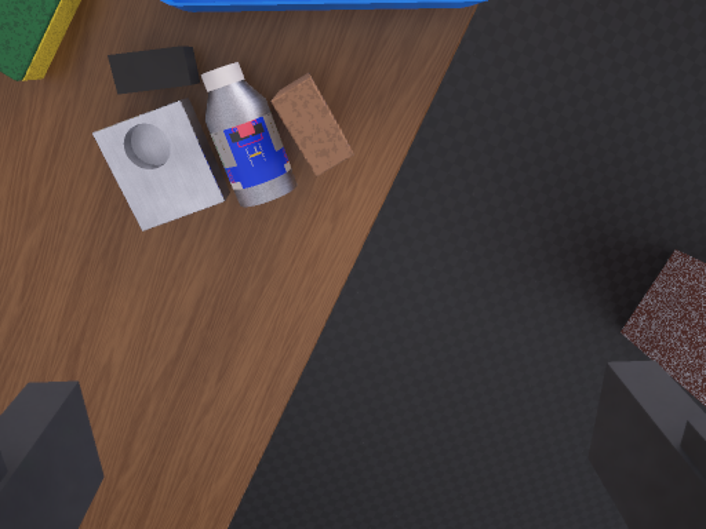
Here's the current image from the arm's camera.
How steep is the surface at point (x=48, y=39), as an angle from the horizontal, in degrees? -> About 90 degrees
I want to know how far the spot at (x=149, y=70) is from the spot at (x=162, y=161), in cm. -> About 7.5 cm
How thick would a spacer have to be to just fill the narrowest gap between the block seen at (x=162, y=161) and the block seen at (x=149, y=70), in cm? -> About 1.0 cm
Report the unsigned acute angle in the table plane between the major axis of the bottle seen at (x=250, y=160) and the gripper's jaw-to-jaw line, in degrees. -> About 73 degrees
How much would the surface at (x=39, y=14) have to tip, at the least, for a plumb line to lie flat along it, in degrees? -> About 89 degrees
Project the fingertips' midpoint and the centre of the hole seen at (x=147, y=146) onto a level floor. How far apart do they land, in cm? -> About 13.0 cm
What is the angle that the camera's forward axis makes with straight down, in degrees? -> About 21 degrees
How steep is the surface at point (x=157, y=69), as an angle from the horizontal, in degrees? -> About 0 degrees
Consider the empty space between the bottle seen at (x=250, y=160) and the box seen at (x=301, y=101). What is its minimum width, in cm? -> About 1.2 cm
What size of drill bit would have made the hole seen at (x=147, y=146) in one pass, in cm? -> About 3.5 cm
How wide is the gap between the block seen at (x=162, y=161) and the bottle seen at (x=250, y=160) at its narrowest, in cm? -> About 0.9 cm
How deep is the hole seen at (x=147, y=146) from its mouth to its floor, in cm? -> About 1.9 cm
